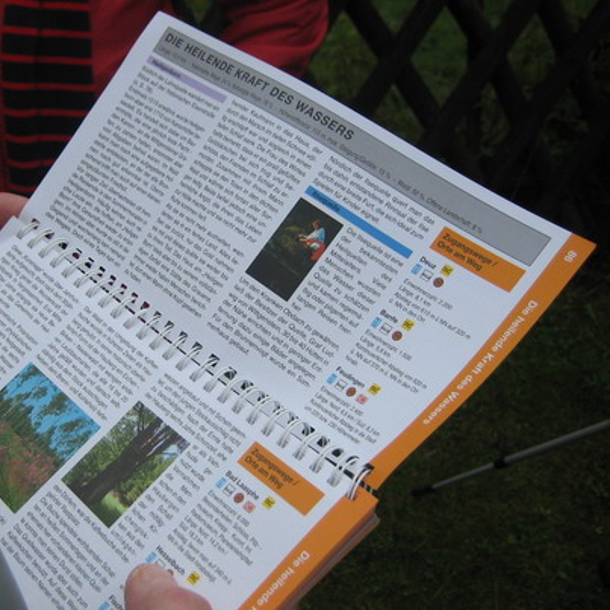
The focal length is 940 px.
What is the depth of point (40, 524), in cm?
31.3
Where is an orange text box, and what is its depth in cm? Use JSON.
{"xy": [477, 259], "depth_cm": 30.9}
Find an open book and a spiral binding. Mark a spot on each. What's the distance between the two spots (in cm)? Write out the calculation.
Open book: at (203, 348), depth ≈ 32.9 cm
Spiral binding: at (202, 364), depth ≈ 32.6 cm
Gap in the image plane ≈ 0.5 cm
Depth gap = 32.9 − 32.6 = 0.3 cm
Total distance = √(gap in the image plane² + depth gap²) = √(0.5² + 0.3²) = 0.6 cm
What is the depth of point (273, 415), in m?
0.310
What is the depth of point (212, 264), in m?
0.341
